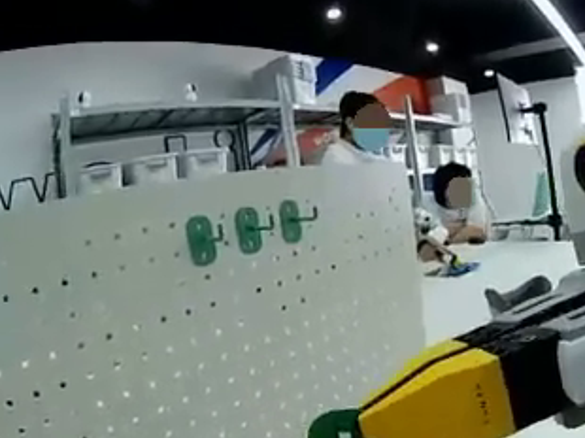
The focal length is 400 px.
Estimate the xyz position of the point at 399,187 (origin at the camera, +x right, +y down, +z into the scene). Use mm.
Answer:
(146, -45, 541)

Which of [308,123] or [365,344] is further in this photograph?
[308,123]

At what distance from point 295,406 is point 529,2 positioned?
454.6cm

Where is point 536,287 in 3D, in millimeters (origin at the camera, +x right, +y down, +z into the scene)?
(579, 150, 813)

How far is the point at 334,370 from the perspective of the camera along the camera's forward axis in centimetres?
44.3

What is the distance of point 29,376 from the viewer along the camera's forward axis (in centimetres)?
24.7

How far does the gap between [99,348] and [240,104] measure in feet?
8.351

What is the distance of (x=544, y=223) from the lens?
183.8 centimetres

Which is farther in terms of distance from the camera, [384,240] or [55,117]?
[55,117]

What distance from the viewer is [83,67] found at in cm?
245.8

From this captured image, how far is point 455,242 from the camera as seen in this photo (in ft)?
6.796

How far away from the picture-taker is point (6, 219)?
0.821ft

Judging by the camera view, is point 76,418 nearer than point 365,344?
Yes

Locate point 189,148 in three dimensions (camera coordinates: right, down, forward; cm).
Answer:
(-79.5, -55.7, 299.3)

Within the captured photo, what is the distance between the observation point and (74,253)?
28.4 centimetres

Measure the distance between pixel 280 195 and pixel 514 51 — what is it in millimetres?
5373

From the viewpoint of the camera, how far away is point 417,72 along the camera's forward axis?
15.736 feet

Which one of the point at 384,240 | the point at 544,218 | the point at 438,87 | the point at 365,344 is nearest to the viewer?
the point at 365,344

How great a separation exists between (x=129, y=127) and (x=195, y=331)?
8.125 feet

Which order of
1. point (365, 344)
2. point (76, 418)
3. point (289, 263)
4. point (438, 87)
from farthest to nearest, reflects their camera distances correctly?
point (438, 87) > point (365, 344) > point (289, 263) > point (76, 418)

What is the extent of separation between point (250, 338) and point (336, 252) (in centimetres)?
14.5

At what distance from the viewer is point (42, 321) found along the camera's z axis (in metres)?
0.262

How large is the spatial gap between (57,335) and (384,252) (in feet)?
1.292
